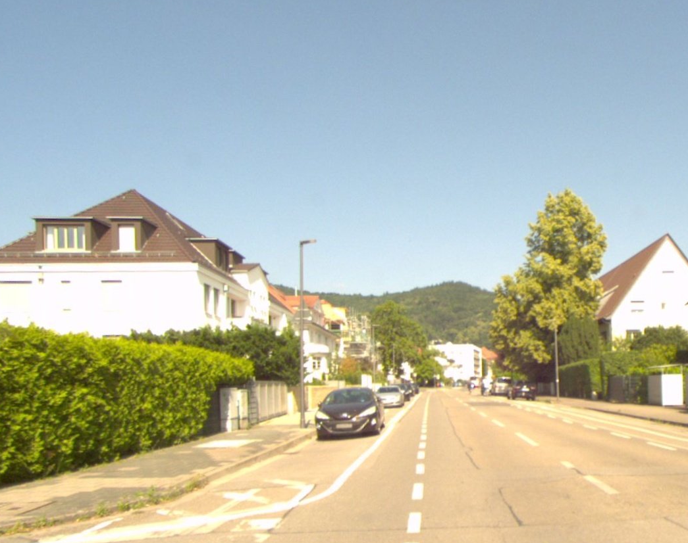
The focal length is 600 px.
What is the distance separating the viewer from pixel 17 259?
1483 inches

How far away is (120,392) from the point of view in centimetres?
1306

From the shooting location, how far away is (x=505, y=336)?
54921mm

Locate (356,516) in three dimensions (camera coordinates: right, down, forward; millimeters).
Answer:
(162, 2984, 7105)

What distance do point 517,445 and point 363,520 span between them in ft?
26.2

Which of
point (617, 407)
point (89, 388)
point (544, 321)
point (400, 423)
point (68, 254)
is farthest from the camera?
point (544, 321)

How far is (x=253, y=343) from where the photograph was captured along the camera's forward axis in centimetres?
2908

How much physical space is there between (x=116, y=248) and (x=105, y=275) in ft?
7.93

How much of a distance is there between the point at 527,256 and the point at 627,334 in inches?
470

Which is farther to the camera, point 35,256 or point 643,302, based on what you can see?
point 643,302

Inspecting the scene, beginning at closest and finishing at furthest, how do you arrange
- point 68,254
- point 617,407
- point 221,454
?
point 221,454 < point 617,407 < point 68,254

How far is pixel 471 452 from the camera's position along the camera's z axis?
1260 centimetres

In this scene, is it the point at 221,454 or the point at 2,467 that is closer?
the point at 2,467

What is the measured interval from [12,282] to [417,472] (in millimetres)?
32731

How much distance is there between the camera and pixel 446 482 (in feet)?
29.3

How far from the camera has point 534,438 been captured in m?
15.3

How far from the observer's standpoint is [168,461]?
13.0 m

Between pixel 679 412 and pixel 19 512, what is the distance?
2311 centimetres

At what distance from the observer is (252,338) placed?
96.8 feet

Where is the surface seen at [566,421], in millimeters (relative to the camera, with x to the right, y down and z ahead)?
(8492, 5574, 21080)

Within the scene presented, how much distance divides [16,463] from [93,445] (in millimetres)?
1992

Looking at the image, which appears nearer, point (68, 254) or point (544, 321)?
point (68, 254)

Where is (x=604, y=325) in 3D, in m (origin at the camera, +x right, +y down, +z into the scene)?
(26.16, 4.95, 56.20)
